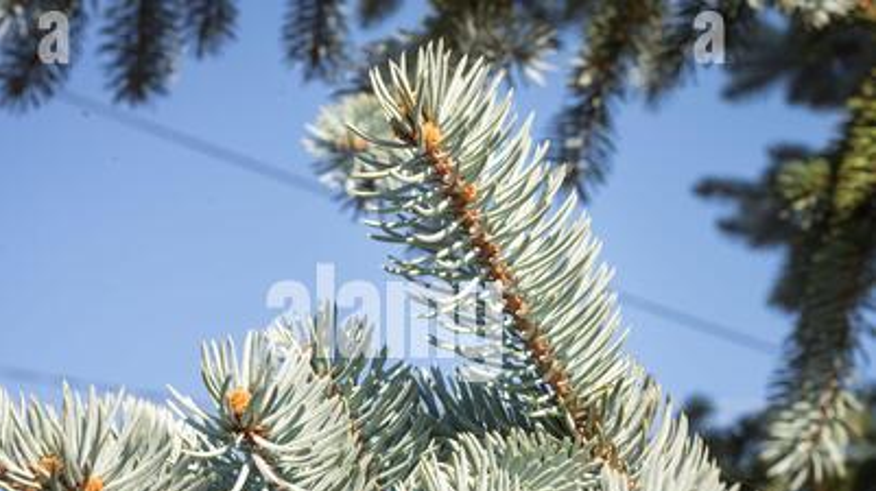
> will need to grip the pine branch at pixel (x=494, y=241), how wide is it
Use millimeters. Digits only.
47
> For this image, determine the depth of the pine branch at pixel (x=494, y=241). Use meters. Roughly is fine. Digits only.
0.52
